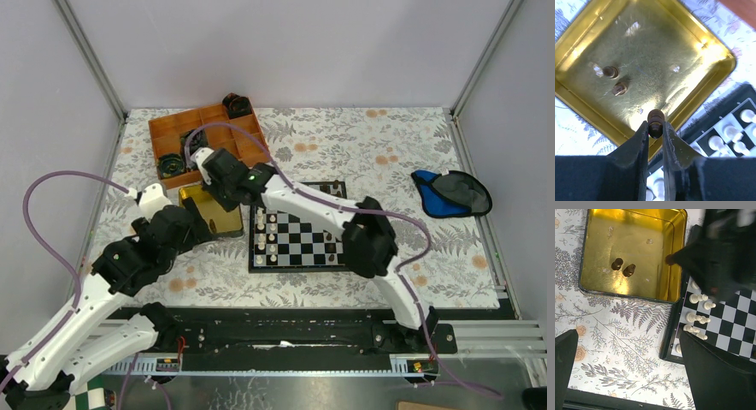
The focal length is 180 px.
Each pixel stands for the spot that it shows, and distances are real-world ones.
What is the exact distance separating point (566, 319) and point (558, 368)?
8.40 inches

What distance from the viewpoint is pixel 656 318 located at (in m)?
0.357

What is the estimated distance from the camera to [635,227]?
342mm

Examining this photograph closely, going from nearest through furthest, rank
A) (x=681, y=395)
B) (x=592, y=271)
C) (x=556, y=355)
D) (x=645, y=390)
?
(x=556, y=355), (x=592, y=271), (x=645, y=390), (x=681, y=395)

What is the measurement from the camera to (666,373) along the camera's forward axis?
1.184 ft

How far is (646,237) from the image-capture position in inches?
13.77

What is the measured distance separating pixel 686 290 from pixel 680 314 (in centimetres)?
4.9

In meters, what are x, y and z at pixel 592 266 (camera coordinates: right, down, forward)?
(-0.111, -0.076, 0.308)

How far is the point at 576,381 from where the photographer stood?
29.4 cm

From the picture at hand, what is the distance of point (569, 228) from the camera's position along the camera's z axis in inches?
11.74

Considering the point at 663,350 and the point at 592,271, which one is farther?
the point at 663,350

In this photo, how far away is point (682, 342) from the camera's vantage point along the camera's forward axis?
0.477 ft

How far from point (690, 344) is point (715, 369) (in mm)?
36

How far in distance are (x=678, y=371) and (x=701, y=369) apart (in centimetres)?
27.9

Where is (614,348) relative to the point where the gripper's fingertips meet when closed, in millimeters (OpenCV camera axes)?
(-53, 50, 175)

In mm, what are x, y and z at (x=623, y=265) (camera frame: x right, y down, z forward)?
(-60, -83, 330)

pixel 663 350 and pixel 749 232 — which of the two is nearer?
pixel 749 232

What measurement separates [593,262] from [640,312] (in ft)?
0.415

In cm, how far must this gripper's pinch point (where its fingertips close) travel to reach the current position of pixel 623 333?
18.8

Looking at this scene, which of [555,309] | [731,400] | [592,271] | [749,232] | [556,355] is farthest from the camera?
[592,271]

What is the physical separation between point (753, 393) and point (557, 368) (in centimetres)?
9.8

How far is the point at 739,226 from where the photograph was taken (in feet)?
0.420

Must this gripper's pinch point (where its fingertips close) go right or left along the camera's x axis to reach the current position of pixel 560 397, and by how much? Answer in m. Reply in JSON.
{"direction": "left", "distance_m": 0.038}

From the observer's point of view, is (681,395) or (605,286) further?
(681,395)

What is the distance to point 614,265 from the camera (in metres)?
0.306

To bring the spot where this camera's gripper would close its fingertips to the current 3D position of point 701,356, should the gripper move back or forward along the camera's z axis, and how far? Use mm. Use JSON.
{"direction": "back", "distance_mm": 39}

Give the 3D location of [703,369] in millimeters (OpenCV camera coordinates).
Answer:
(27, 34, 105)
